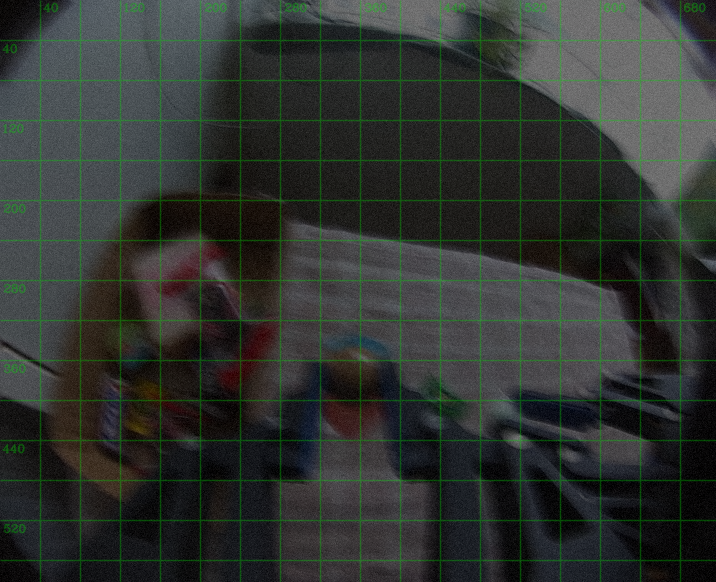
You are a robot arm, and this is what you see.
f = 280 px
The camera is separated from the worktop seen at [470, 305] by 11.1 inches.
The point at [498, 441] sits 2.7 inches from the camera.
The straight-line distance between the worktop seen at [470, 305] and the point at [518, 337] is 2.9 inches.
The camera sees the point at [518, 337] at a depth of 10.7 inches.
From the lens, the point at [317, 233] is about 11.5 inches away.
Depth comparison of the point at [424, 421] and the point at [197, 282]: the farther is the point at [197, 282].
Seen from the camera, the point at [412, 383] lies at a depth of 9.1 inches.
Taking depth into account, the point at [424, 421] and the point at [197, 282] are 6.2 inches apart.
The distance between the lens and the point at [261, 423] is 3.0 inches.
